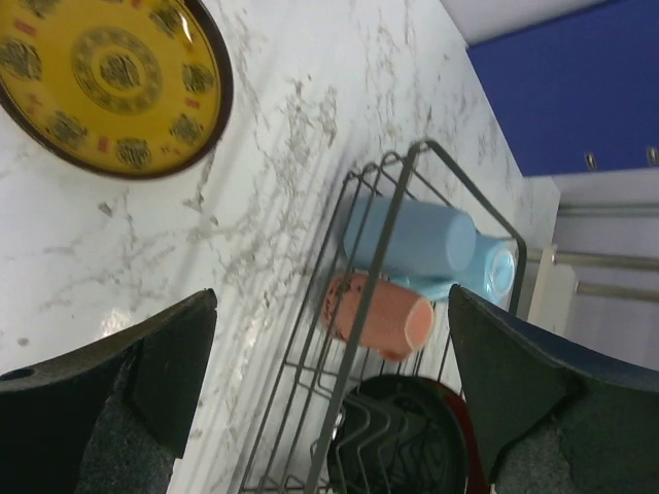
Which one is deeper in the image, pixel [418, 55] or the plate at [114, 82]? pixel [418, 55]
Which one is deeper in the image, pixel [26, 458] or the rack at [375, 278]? rack at [375, 278]
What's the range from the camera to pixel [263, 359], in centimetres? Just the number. 36.4
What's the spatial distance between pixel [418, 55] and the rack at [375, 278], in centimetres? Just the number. 34.3
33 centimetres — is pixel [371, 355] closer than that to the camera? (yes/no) No.
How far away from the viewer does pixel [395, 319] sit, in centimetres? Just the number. 32.7
